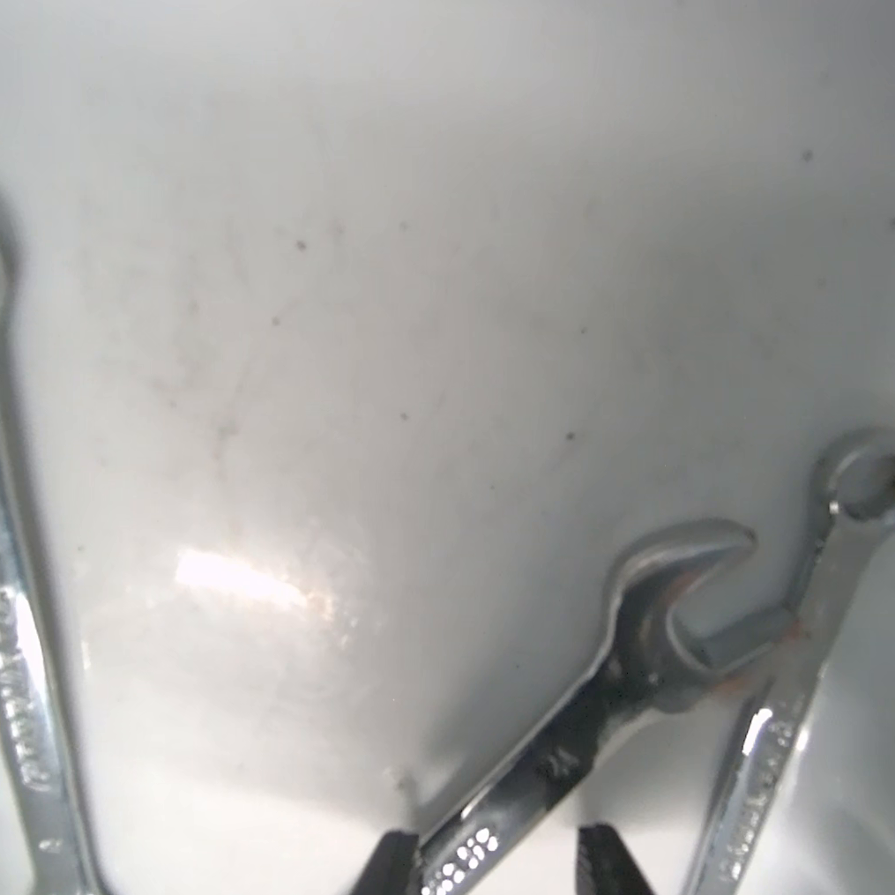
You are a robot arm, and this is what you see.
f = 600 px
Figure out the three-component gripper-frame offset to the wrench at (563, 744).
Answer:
1.3 cm right; 1.4 cm up; 0.7 cm forward.
